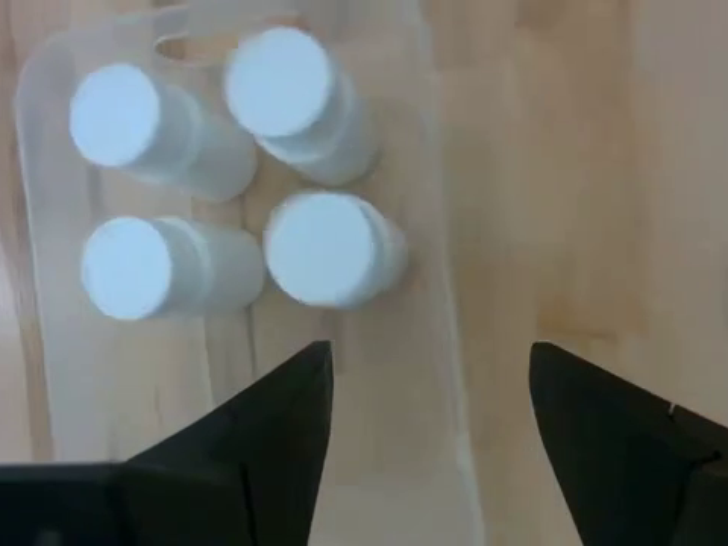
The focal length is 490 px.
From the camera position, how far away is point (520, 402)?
0.718ft

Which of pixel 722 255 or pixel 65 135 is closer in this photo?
pixel 722 255

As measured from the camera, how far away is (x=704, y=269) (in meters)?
0.206

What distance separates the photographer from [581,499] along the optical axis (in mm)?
82

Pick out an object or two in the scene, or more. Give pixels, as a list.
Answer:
- clear basket (96, 364)

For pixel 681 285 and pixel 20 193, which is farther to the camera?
pixel 20 193

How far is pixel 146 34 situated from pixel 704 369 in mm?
310

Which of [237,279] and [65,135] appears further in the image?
[65,135]

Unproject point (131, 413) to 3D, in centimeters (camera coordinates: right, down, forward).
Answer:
(-12.0, 7.2, 25.7)

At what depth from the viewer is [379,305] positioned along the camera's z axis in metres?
0.231

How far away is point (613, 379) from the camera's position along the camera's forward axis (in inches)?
3.26

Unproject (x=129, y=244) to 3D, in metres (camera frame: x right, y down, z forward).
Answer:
(-0.077, -0.009, 0.164)

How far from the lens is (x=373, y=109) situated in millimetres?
231

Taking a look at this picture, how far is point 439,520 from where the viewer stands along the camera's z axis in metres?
0.226

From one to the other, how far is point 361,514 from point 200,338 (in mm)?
116

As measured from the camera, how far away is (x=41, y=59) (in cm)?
26.4

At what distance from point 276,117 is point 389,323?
0.114m

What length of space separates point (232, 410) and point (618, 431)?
5.7cm
